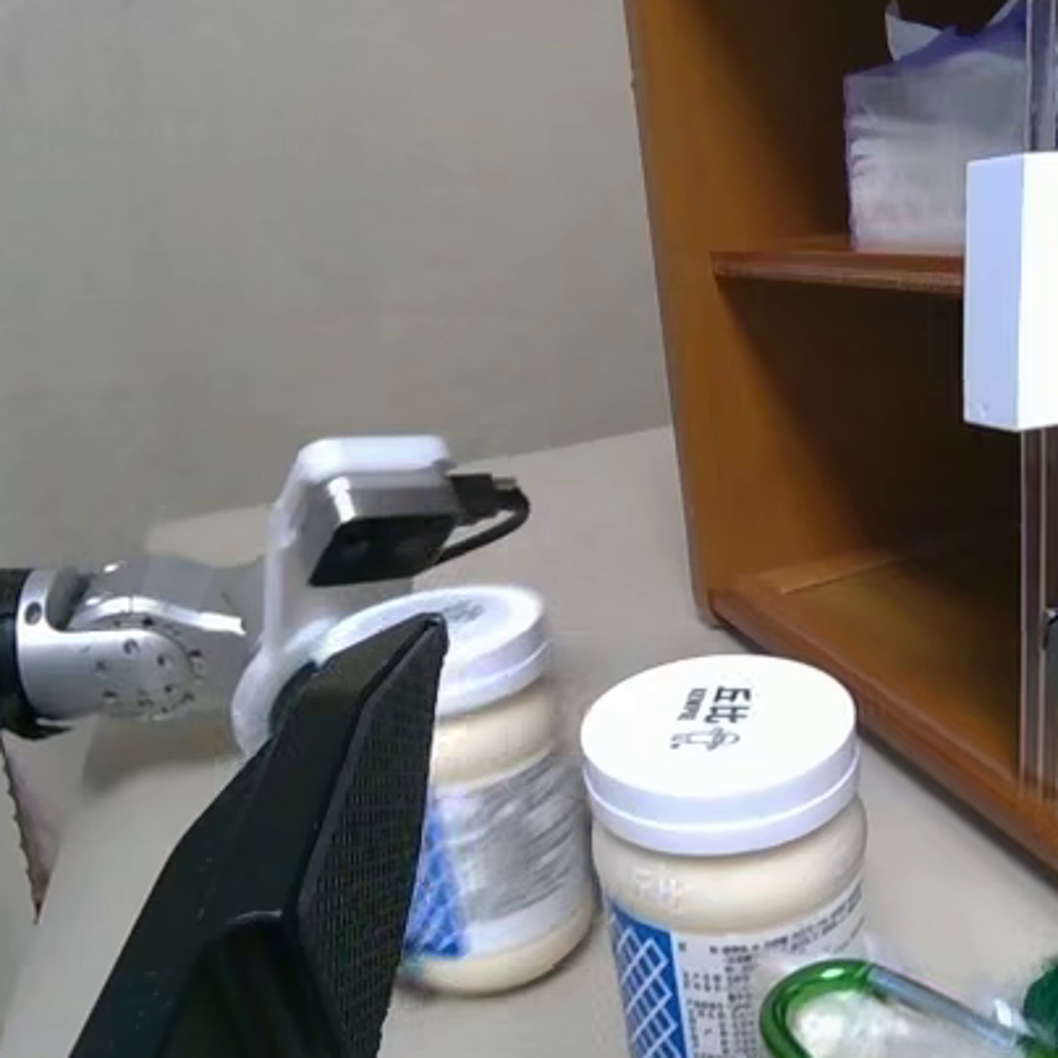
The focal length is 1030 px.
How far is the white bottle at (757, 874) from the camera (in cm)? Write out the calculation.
Real span ≈ 5.2 cm
Opposite edges: (603, 892), (863, 863)
Span in pixels = sqrt((863 - 603)^2 + (892 - 863)^2) = 262 px
Depth = focal length * real span / span in pixels = 1030 * 5.2 / 262 = 20.4 cm
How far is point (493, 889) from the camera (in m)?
0.25
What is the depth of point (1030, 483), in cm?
24.6
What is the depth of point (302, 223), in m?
0.87
